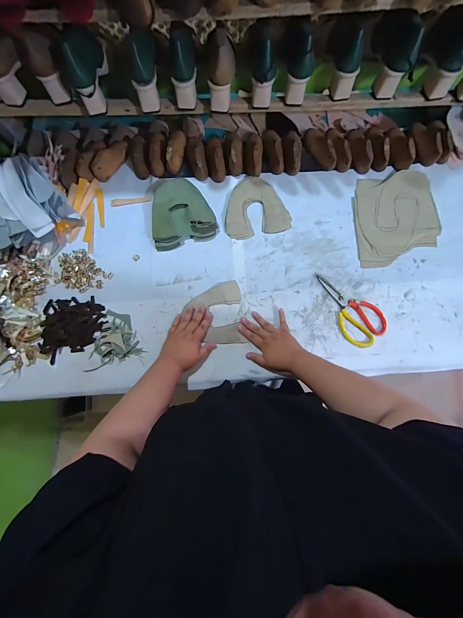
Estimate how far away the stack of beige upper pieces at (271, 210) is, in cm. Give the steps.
Edges: (225, 218), (291, 218)
Physical size across the view ≈ 18.3 cm
Size in pixels = 291 - 225 = 66 px
Focal length ≈ 260 px
Depth = focal length · physical size / size in pixels = 260 · 18.3 / 66 = 72.1 cm
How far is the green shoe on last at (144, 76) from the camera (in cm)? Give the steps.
Edges: (139, 29), (147, 113)
Physical size across the view ≈ 19.9 cm
Size in pixels = √((147 - 139)² + (113 - 29)²) = 84 px
Depth = focal length · physical size / size in pixels = 260 · 19.9 / 84 = 61.6 cm
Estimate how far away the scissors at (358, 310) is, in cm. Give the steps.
Edges: (318, 280), (386, 319)
Physical size across the view ≈ 19.9 cm
Size in pixels = √((386 - 318)² + (319 - 280)²) = 78 px
Depth = focal length · physical size / size in pixels = 260 · 19.9 / 78 = 66.3 cm
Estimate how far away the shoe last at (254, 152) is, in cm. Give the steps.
Edges: (253, 133), (253, 176)
Physical size across the view ≈ 12.2 cm
Size in pixels = 176 - 133 = 43 px
Depth = focal length · physical size / size in pixels = 260 · 12.2 / 43 = 73.8 cm
